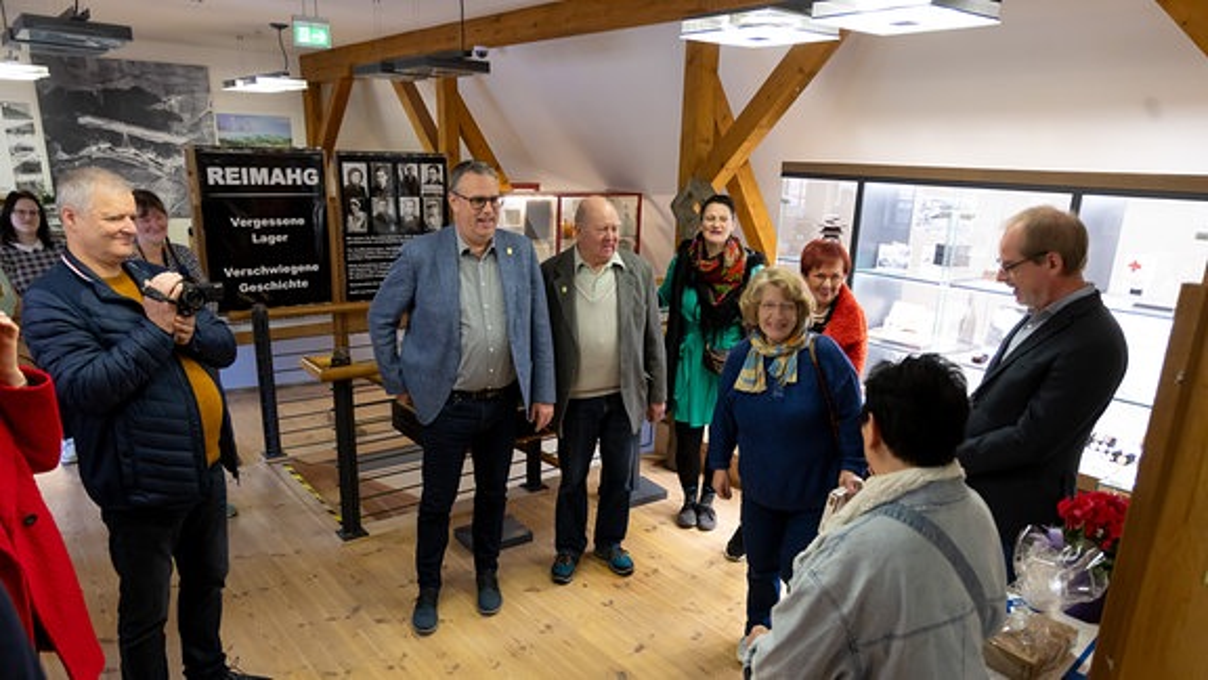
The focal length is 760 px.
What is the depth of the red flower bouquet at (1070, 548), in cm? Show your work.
Endpoints: (1083, 490), (1051, 612)
True size ≈ 29.0 cm
Size in pixels = √((1083 - 1051)² + (612 - 490)²) = 126 px
Depth = focal length · true size / size in pixels = 760 · 29.0 / 126 = 174.9 cm
